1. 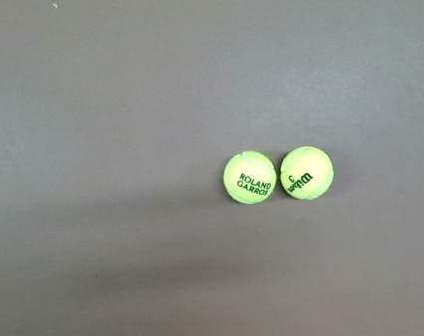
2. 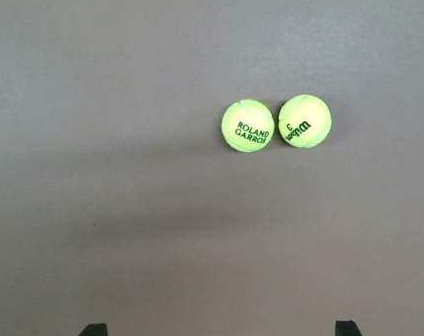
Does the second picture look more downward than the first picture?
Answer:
yes
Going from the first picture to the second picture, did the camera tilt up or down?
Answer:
down
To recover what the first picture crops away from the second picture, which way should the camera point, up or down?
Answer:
down
